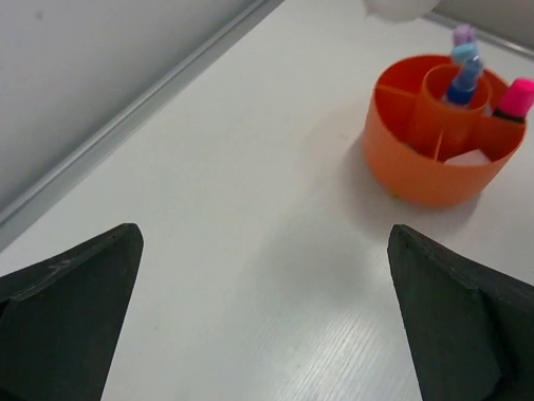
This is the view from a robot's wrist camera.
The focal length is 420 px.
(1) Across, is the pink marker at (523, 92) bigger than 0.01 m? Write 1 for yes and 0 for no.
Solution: 1
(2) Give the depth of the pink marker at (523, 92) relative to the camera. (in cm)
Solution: 36.3 cm
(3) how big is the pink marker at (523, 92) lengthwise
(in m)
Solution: 0.039 m
